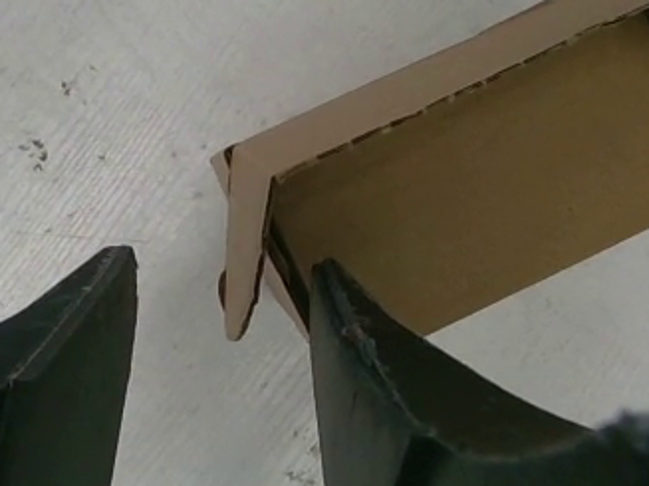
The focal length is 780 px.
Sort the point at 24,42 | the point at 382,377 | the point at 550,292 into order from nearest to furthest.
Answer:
1. the point at 382,377
2. the point at 24,42
3. the point at 550,292

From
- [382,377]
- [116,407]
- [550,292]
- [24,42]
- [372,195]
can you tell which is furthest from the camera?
[550,292]

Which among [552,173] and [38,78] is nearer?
[552,173]

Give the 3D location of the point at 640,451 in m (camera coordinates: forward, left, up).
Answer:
(0.035, -0.013, -0.009)

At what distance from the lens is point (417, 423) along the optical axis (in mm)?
74

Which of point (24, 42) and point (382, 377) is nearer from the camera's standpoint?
point (382, 377)

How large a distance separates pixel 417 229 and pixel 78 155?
143 mm

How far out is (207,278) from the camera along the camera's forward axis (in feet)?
0.93

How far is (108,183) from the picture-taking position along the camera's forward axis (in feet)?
0.91

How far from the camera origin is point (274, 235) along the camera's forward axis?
0.607 ft

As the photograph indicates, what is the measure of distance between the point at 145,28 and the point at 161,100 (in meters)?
0.03

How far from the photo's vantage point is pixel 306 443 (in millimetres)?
292

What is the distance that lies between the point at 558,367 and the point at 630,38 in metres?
0.15

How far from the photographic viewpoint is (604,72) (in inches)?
7.51

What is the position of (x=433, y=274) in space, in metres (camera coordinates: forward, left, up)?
(0.191, -0.026, -0.007)

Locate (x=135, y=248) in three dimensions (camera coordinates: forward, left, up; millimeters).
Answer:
(280, 69, -2)

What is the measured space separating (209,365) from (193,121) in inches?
3.51

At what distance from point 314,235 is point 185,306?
11.2 centimetres

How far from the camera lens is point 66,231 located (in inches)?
10.85

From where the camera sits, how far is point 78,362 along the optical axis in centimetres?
10.3

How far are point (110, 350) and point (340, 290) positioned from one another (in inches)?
1.53

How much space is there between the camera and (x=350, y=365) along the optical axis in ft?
0.31

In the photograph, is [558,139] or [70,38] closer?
[558,139]
